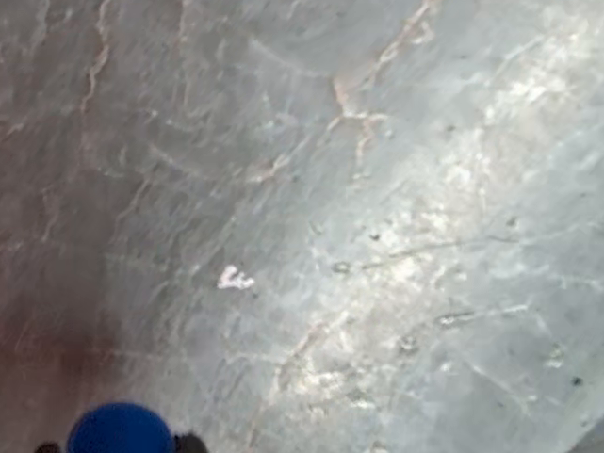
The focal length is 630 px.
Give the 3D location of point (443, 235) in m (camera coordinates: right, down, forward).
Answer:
(0.021, 0.000, 0.118)

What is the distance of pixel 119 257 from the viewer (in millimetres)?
107

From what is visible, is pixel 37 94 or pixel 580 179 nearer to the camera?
pixel 37 94

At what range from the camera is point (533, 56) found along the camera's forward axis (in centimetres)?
10.9

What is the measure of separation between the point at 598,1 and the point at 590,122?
18mm

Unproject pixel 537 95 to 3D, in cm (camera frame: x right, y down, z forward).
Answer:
(3.5, -2.0, 11.2)

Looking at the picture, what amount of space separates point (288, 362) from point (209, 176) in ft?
0.116

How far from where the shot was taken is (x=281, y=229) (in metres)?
0.111

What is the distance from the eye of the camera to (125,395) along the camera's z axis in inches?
4.62

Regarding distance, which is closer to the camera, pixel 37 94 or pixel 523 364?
pixel 37 94

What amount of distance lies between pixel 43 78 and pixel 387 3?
0.055m

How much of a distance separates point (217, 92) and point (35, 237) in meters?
0.039

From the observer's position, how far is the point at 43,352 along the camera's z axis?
0.364 feet

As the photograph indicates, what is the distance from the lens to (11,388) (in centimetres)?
11.2

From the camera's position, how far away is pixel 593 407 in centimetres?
13.6

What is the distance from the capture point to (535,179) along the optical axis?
0.117 meters

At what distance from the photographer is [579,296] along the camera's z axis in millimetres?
127

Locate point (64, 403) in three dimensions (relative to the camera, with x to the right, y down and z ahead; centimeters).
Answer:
(-4.4, 3.0, 11.6)

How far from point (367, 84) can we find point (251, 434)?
6.3 cm
